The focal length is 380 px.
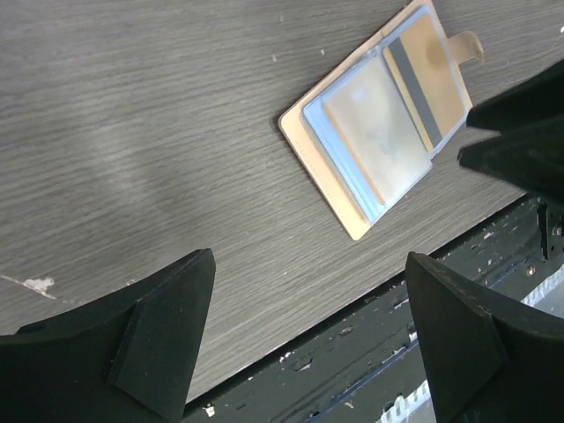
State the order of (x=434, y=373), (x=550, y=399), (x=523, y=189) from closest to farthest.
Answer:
1. (x=550, y=399)
2. (x=434, y=373)
3. (x=523, y=189)

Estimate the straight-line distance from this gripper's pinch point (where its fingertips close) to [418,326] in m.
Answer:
0.048

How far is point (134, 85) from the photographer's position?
7.45 inches

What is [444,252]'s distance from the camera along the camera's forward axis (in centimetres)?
32.4

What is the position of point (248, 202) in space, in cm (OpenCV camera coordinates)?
(-1.9, -0.5, 22.6)

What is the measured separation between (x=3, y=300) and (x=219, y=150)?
4.73 inches

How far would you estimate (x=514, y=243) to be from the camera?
1.229ft

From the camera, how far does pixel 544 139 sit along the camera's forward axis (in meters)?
0.174

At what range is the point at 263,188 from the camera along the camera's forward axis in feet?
0.753

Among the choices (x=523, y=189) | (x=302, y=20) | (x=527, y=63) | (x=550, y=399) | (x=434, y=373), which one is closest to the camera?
(x=550, y=399)

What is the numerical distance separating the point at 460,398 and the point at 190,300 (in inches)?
3.30

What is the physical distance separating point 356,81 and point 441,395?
191 mm

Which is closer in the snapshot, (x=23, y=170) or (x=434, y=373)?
(x=434, y=373)

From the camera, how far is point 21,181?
17.4 cm

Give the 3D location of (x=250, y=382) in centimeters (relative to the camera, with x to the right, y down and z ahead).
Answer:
(-1.9, 10.9, 24.4)

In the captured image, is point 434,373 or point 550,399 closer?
point 550,399

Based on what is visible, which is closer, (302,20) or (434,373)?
(434,373)

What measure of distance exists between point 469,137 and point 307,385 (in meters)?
0.241

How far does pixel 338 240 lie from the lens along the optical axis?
26.3 centimetres

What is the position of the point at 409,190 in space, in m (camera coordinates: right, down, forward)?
(0.100, -0.016, 0.290)

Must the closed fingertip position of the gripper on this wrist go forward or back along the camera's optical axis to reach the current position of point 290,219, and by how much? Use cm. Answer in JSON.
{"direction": "forward", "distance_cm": 9.3}

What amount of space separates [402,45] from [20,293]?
261 millimetres

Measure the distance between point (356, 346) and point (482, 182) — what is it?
0.618ft

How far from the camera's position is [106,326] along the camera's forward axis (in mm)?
79

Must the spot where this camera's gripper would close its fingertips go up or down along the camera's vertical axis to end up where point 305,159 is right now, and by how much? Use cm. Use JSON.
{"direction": "up", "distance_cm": 5.1}

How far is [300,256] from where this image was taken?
9.83 inches

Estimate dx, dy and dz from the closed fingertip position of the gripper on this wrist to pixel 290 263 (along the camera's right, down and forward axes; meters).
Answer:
(-0.004, 0.015, 0.098)
